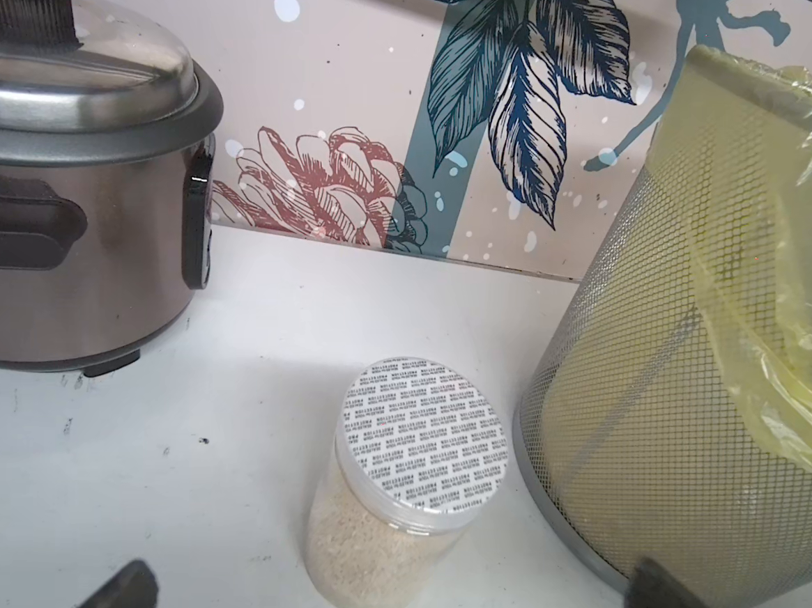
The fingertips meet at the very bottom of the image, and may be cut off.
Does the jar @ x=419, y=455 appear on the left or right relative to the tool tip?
Right
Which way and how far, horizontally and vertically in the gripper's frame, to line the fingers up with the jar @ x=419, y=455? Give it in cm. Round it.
2 cm right / 6 cm down
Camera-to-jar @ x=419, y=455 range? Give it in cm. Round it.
Around 21 cm
